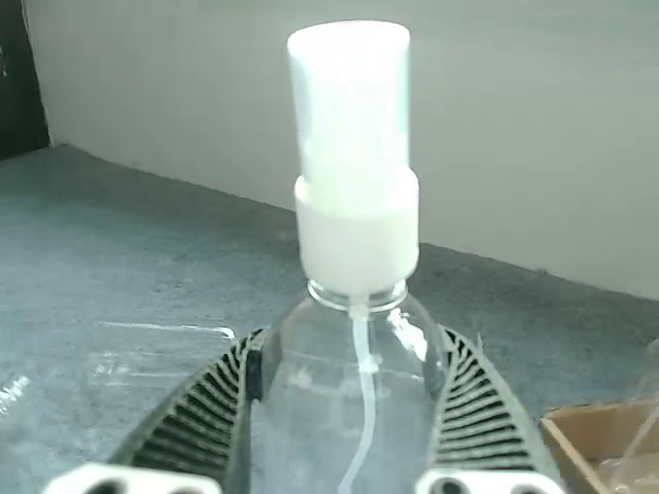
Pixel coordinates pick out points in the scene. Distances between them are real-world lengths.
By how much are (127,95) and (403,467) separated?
0.628 metres

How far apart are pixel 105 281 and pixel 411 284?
265 millimetres

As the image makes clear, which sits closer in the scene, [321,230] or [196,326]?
[321,230]

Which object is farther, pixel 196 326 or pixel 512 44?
pixel 512 44

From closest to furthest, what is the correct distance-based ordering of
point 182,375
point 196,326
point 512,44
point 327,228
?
1. point 327,228
2. point 182,375
3. point 196,326
4. point 512,44

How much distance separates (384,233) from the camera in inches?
3.27

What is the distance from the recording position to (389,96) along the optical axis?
0.073 m

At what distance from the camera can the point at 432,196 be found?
1.551 ft

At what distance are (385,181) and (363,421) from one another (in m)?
0.046

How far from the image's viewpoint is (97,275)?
15.96 inches

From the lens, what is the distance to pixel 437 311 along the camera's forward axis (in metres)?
0.385

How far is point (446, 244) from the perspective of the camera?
48.8 centimetres

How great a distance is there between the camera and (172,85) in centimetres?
56.0

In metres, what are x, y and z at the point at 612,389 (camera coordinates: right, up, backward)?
(0.182, -0.096, -0.314)

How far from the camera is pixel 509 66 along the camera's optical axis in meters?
0.397

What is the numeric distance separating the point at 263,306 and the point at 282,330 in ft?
0.924

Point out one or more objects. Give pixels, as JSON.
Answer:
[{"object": "clear white-capped plastic bottle", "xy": [351, 310]}]

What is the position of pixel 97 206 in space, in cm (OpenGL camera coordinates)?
(-27.9, 4.7, -53.3)
